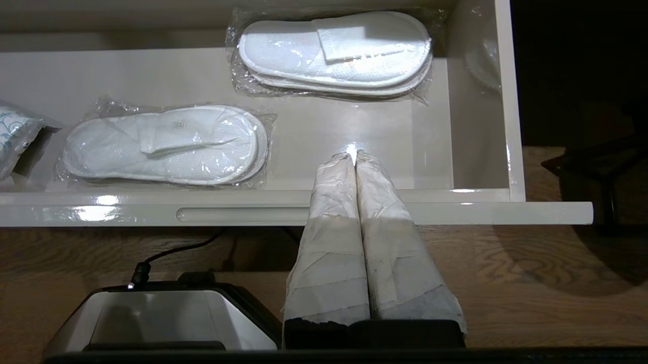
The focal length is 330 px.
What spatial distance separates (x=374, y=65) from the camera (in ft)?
1.50

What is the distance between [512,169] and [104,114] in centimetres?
55.0

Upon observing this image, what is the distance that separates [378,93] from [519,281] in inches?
25.28

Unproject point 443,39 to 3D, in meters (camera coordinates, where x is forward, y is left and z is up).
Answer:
(0.482, -0.174, 0.212)

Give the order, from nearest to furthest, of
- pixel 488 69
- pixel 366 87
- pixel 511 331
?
pixel 488 69 < pixel 366 87 < pixel 511 331

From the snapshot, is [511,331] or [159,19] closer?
[159,19]

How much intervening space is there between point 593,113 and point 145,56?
3.406ft

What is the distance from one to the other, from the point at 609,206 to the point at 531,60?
1.370ft

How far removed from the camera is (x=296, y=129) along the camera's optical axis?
48.9 centimetres

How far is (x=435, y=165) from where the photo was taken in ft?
1.55

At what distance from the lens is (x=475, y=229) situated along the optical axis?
0.82 m

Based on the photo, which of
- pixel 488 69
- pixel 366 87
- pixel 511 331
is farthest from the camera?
pixel 511 331

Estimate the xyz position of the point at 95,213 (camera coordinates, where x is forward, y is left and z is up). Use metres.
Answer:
(0.274, 0.194, -0.025)

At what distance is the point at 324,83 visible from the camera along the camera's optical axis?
472 mm

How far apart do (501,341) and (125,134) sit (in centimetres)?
91.2

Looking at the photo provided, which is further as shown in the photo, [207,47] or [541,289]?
[541,289]

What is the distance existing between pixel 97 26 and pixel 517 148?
0.61 meters

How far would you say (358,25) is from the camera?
465 mm

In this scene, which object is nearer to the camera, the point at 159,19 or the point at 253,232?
the point at 159,19

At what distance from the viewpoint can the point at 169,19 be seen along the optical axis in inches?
19.50

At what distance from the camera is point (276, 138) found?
1.604 ft

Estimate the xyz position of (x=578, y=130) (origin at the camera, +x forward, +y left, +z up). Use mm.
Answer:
(846, -658, 139)

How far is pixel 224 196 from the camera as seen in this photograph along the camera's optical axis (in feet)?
0.92
